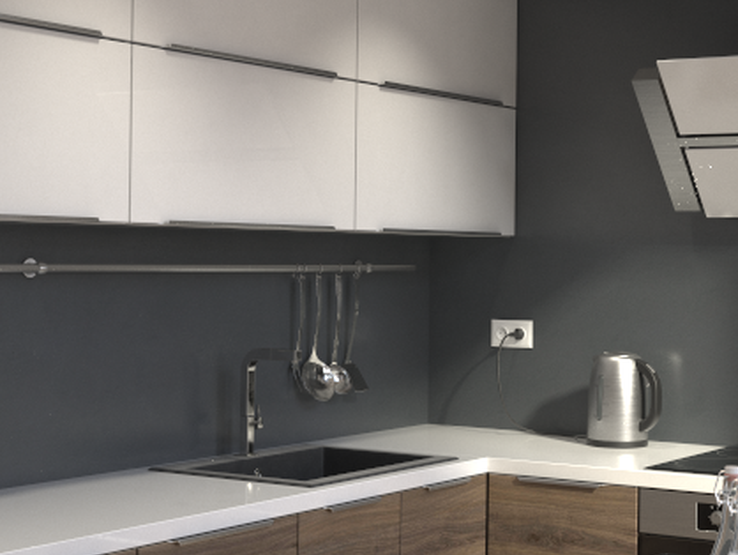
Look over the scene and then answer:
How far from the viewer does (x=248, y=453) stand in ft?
13.7

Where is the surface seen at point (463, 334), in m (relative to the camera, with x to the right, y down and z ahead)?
(0.30, 0.18, 4.96)

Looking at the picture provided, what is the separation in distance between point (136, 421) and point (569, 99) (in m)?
1.66

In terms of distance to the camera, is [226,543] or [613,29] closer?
[226,543]

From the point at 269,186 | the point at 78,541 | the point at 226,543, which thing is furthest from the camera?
the point at 269,186

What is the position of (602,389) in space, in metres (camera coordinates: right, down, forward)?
(0.66, 0.32, 4.42)

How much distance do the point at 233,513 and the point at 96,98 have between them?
0.93 meters

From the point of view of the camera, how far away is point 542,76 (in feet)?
15.7

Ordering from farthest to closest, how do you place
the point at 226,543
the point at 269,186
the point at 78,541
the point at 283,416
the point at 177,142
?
the point at 283,416 → the point at 269,186 → the point at 177,142 → the point at 226,543 → the point at 78,541

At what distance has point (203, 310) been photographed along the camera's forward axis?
4.19 metres

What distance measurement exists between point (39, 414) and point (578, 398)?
1.70 metres

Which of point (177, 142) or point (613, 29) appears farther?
point (613, 29)

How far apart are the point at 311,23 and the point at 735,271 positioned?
4.61 ft

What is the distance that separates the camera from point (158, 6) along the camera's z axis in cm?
357

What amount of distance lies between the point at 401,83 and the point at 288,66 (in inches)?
19.1

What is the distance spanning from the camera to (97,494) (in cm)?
358

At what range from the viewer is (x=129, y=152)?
3.52 m

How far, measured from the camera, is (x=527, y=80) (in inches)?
190

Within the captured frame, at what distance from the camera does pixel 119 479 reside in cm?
380

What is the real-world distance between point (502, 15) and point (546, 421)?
1252mm

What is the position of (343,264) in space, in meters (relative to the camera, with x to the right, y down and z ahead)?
(-0.07, -0.04, 4.67)

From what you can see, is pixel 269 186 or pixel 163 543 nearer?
pixel 163 543

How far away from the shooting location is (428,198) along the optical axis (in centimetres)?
446
